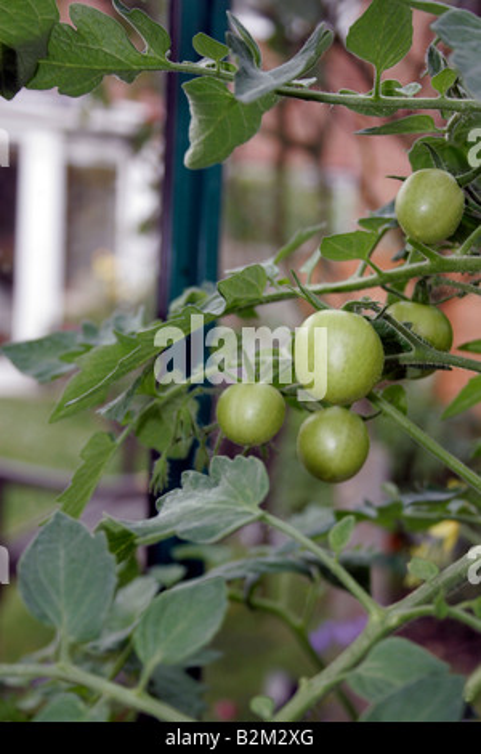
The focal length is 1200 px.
In this image, the depth of the tomato leaf seen at 202,506 is roughly 15.1 inches.
Looking through the camera, the green tomato seen at 340,355 is about 15.3 inches away.
In the real scene, the unripe tomato cluster seen at 348,353 and the tomato leaf seen at 202,506 are separated by 2.7 inches, point to point.
Going straight from the green tomato seen at 340,355 to the green stem seen at 371,639 covers 3.6 inches.
The Euclidean distance from the spot at 358,377 to the spot at 169,607 measures 3.8 inches.
The distance from the camera to the unripe tomato cluster seen at 348,353 comes out to 15.3 inches.
The range from the camera to the green stem seen at 371,639 is 15.3 inches.
